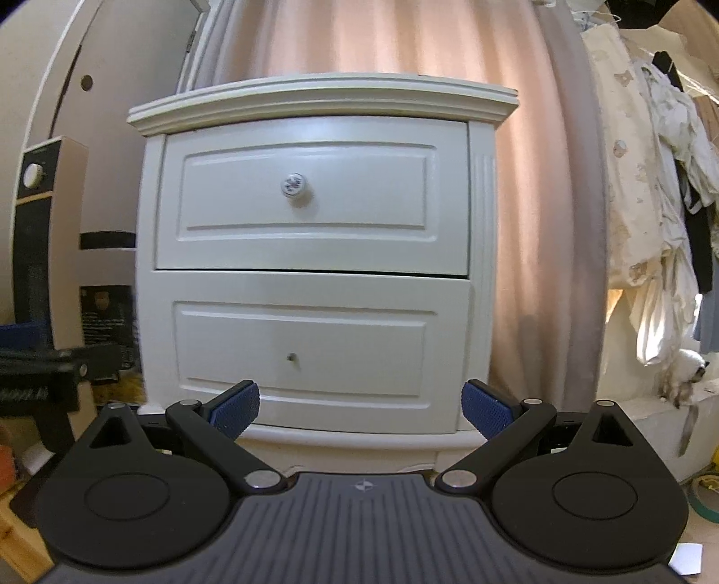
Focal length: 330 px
Input: distance camera the nightstand near (315,270)
I need it in cm. Return JSON.
Output: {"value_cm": 37.0}
Input: I'm trying to figure out if the knob near (295,184) or the point at (489,461) is closer to the camera. Which? Return JSON.
Output: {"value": "point at (489,461)"}
Input: Is the separation between the stud near (291,357) and the camera under 70cm? Return JSON.
Output: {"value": true}
